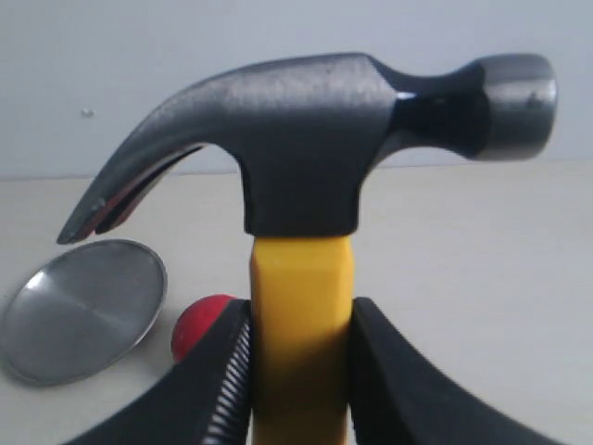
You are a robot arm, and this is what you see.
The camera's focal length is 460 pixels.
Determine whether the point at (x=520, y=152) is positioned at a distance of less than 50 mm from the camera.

no

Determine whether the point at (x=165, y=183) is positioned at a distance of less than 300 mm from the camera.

no

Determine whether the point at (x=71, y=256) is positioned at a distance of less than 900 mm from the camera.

yes

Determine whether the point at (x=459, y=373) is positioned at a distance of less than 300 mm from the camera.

no

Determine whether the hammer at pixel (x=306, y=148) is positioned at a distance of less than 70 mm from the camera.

no

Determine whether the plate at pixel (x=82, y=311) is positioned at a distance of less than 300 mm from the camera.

no

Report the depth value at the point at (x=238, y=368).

92 mm

